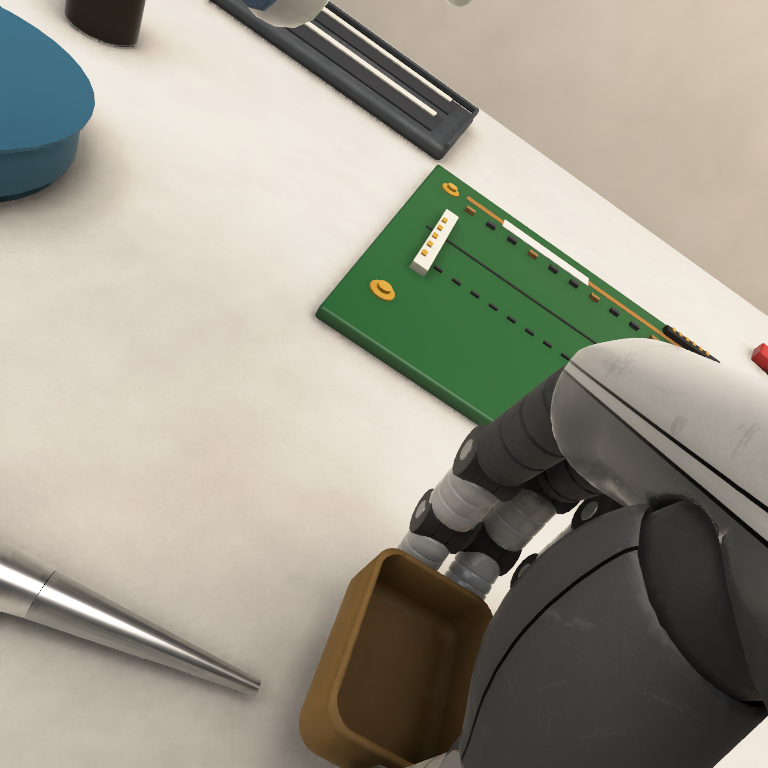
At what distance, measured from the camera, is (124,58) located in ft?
1.642

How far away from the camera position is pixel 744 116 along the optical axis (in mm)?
1555

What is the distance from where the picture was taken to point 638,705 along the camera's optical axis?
0.089 metres

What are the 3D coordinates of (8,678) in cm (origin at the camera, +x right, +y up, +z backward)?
(-13.1, -10.3, -20.0)

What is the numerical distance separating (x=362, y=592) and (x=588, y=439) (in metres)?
0.111

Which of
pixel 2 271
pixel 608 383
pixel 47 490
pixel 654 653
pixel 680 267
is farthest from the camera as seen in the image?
pixel 680 267

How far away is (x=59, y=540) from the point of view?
23.5cm

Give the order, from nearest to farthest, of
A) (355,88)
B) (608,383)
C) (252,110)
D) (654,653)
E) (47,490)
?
(654,653) < (608,383) < (47,490) < (252,110) < (355,88)

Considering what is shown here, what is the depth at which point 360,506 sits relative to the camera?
31.9cm

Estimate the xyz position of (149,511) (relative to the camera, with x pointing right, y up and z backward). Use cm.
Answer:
(-10.7, -5.8, -26.0)

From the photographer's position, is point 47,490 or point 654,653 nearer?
point 654,653

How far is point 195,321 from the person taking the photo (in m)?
0.347

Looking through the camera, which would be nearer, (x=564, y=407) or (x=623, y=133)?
(x=564, y=407)

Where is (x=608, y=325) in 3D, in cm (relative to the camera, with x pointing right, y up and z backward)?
(24.0, 6.3, -61.1)

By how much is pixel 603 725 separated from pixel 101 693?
19.2 cm

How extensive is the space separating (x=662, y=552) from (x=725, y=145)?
190.1cm

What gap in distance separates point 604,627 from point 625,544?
0.55 inches

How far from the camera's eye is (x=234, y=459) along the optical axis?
29.9cm

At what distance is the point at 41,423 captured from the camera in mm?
262

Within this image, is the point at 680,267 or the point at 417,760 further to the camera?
the point at 680,267

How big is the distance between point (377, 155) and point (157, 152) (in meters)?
0.265

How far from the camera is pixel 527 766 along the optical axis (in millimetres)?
100

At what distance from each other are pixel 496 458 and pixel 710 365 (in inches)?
3.53
